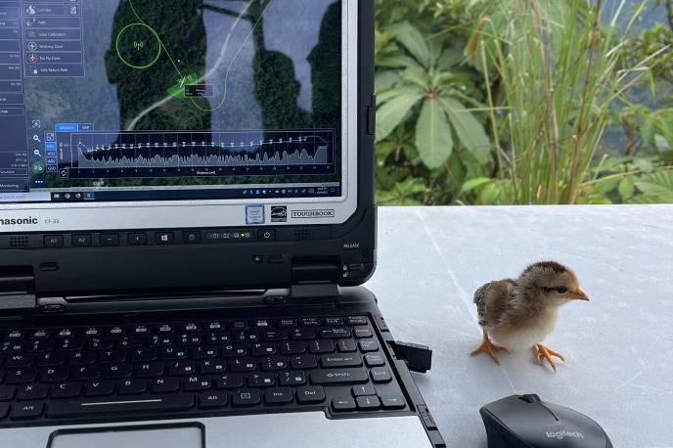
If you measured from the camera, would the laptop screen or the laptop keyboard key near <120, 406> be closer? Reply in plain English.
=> The laptop keyboard key is nearer.
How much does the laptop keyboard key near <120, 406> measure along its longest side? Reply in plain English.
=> That's around 85 millimeters.
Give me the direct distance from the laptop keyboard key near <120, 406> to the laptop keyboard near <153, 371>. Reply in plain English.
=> The distance is about 35 millimeters.
